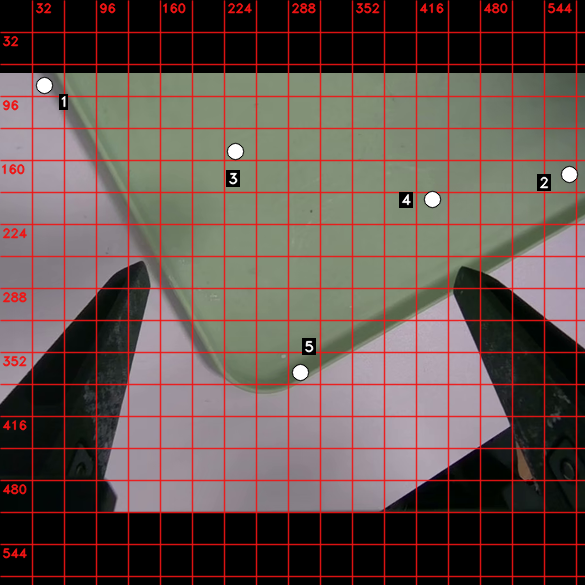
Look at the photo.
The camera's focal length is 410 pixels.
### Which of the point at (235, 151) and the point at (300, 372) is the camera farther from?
point at (300, 372)

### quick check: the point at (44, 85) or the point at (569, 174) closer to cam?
point at (44, 85)

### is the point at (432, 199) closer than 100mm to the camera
no

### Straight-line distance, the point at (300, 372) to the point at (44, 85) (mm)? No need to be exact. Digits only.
203

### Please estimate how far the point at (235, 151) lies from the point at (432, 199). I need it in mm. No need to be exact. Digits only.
128

